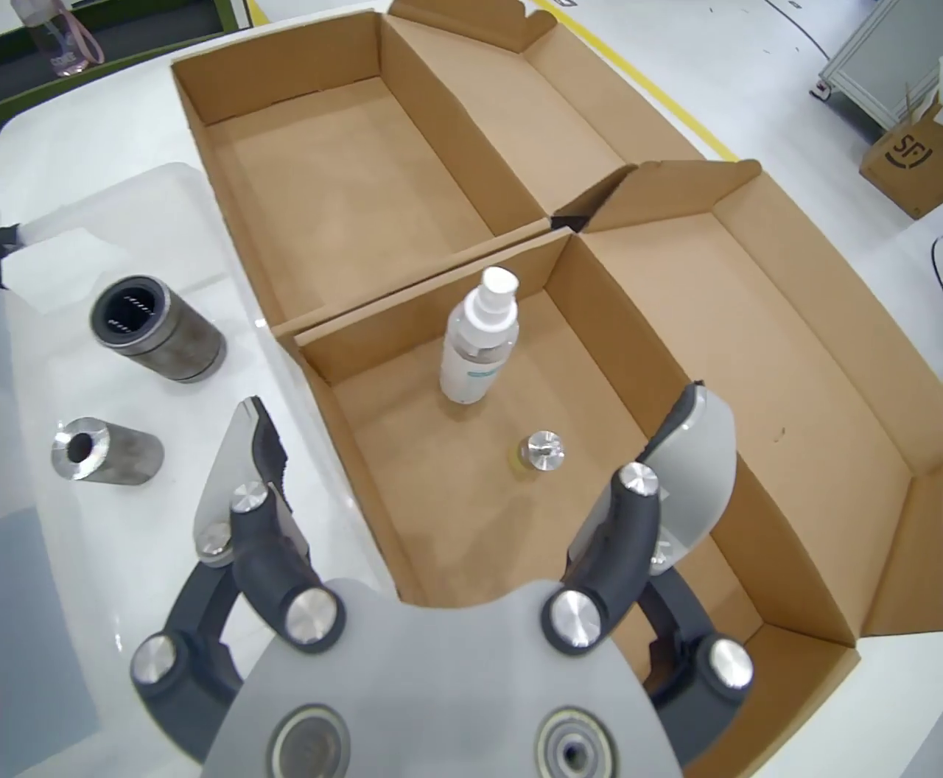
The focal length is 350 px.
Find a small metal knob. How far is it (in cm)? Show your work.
Position in the image: (541, 451)
Edge pixels: (534, 433), (547, 471)
Size in pixels = sqrt((547 - 534)^2 + (471 - 433)^2) = 40 px
Physical size: about 2.5 cm
Depth = focal length * physical size / size in pixels = 350 * 2.5 / 40 = 21.9 cm
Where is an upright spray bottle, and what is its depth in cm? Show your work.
Position in the image: (477, 339)
Edge pixels: (447, 320), (511, 350)
Size in pixels = sqrt((511 - 447)^2 + (350 - 320)^2) = 71 px
Physical size: about 3.8 cm
Depth = focal length * physical size / size in pixels = 350 * 3.8 / 71 = 18.7 cm
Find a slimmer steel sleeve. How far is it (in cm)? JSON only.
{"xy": [107, 451], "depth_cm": 19.8}
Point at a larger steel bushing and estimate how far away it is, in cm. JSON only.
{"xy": [157, 329], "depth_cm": 20.7}
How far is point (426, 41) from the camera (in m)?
0.340
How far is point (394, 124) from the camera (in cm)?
37.0
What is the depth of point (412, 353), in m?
0.285
